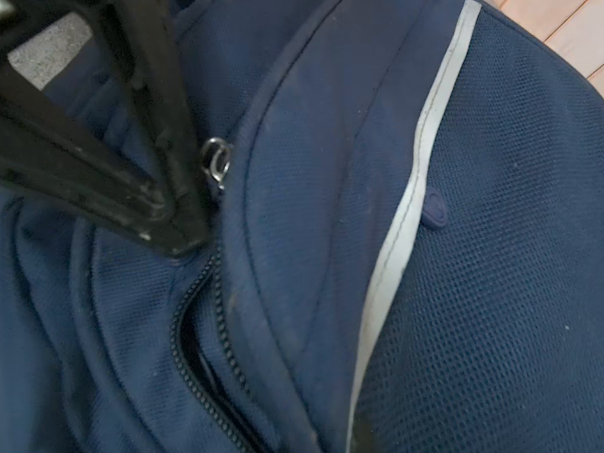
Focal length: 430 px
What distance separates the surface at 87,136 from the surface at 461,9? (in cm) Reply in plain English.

18.1 cm or so.

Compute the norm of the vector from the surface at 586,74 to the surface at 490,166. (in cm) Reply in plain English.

Roughly 41.1 cm in a straight line.

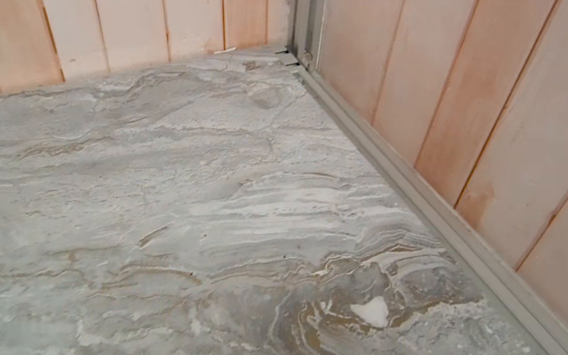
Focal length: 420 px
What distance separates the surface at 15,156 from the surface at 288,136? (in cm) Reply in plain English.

22.7 cm or so.

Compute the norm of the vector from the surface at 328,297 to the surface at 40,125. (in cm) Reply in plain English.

Roughly 28.4 cm in a straight line.

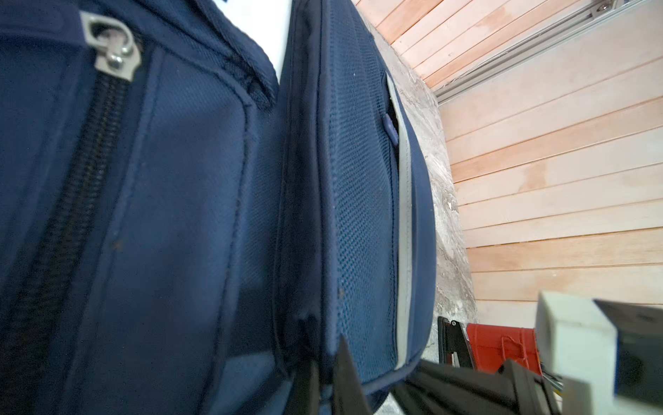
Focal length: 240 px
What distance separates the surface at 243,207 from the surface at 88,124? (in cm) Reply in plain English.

4.8 cm or so.

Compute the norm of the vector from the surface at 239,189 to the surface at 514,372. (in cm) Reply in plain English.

Roughly 21.3 cm in a straight line.

